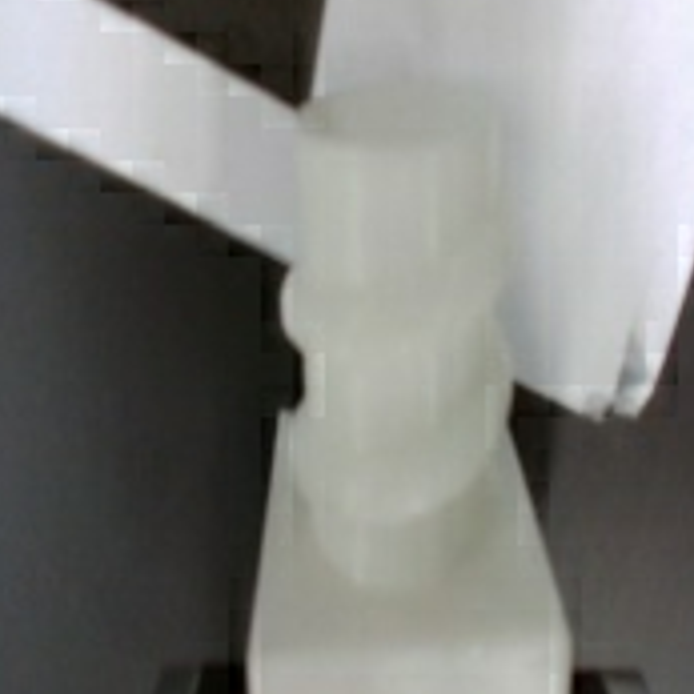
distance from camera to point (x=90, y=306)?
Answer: It's roughly 8.8 cm from the lens.
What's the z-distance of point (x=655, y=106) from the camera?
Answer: 8.1 cm from the camera.
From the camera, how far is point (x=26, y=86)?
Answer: Close to 8.1 cm.
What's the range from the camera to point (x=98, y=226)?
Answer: About 8.6 cm from the camera.
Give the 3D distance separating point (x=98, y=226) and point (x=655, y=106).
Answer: About 7.3 cm apart.
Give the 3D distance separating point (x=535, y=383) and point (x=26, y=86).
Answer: About 7.1 cm.
